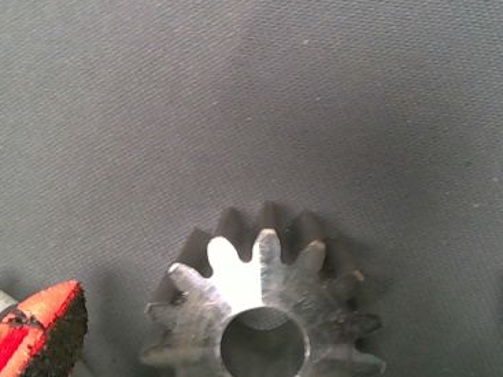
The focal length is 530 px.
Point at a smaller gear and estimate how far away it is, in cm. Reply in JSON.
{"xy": [258, 347], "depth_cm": 10.9}
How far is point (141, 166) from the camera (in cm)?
11.3
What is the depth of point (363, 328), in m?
0.091
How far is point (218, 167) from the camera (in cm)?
11.3
